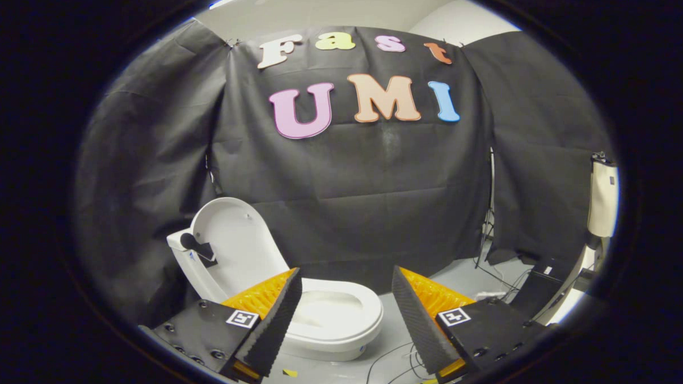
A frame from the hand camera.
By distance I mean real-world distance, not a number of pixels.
1. Quick check: how far is point [469, 290] from point [461, 169]?
About 79.3 cm, straight-line.
2. Check which of the toilet lid near [233, 238] and point [480, 198] is farther from the camera.
point [480, 198]
3. Figure out whether point [469, 290] or point [324, 295] is nearer the camera.
Point [324, 295] is the nearer one.
4. Distance of point [484, 201] from the lens?
Roughly 90.1 cm from the viewpoint.
5. Please tell me the depth of point [461, 169] as seen from the camera.
It's roughly 82.0 cm from the lens.
6. Range to point [264, 250]?
Point [264, 250] sits about 61.9 cm away.
